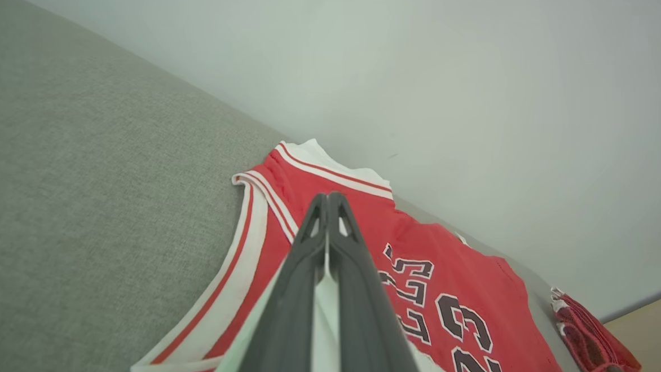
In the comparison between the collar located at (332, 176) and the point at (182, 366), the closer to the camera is the point at (182, 366).
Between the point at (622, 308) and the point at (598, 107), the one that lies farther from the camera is the point at (622, 308).
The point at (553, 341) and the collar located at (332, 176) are 15.7 inches apart.
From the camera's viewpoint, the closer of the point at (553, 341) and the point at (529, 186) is the point at (553, 341).
